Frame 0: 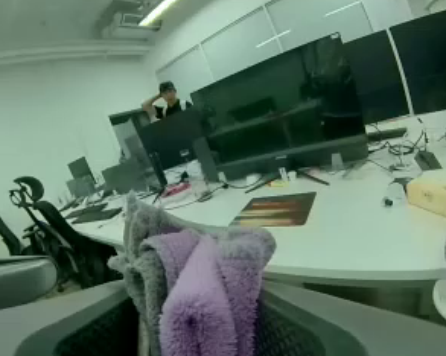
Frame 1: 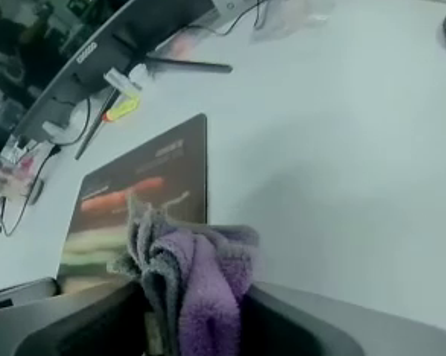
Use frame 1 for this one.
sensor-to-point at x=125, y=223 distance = 0.22 meters
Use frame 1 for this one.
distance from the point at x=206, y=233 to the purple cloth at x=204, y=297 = 0.03 meters
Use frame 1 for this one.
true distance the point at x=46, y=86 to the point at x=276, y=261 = 0.42 meters
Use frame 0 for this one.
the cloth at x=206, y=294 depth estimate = 0.07 meters
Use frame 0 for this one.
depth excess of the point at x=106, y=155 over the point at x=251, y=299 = 3.28 meters
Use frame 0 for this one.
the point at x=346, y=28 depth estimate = 2.44 meters
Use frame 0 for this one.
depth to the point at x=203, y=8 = 3.11 meters
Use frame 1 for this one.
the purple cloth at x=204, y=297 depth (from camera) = 0.08 meters
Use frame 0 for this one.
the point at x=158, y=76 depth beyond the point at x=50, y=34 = 1.48 meters
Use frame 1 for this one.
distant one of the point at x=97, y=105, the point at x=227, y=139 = the point at x=97, y=105
